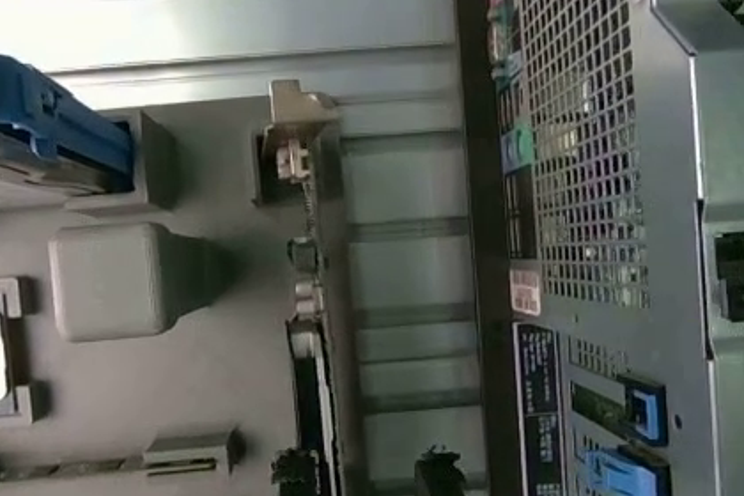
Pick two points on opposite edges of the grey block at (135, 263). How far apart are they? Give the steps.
Actual size ≈ 2.8 cm
Edges: (132, 224), (142, 335)
Size in pixels = √((142 - 132)² + (335 - 224)²) = 111 px
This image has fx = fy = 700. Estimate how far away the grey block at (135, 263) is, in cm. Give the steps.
Distance = focal length × actual size / size in pixels = 700 × 2.8 / 111 = 17.7 cm
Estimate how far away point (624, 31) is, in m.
0.182
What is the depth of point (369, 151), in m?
0.319
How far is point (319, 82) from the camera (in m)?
0.317
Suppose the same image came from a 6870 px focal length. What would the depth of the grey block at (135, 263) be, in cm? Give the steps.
Distance = focal length × actual size / size in pixels = 6870 × 2.8 / 111 = 173.3 cm
